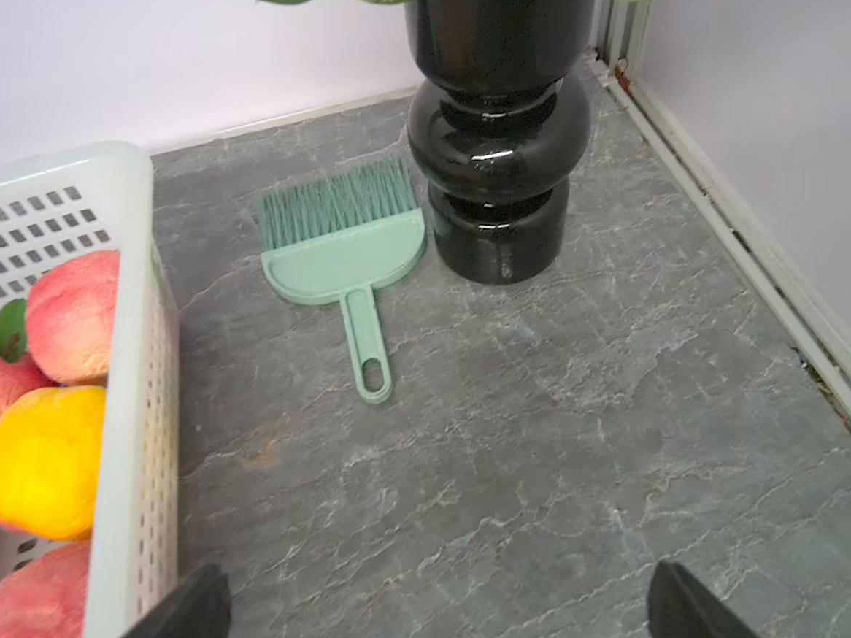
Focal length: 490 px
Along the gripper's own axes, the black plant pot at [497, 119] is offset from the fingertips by 29 mm to the right, 61 mm up and 198 mm forward.
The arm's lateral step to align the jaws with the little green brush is 66 mm to the left.
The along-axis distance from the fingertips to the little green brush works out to 267 mm.
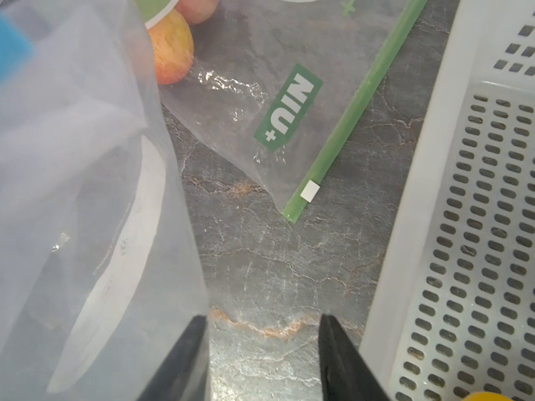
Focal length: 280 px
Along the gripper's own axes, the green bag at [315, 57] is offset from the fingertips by 41 mm to the right, 63 mm up and 182 mm forward.
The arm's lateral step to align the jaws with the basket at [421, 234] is 69 mm to the right.
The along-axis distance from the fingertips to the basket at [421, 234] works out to 39 mm.
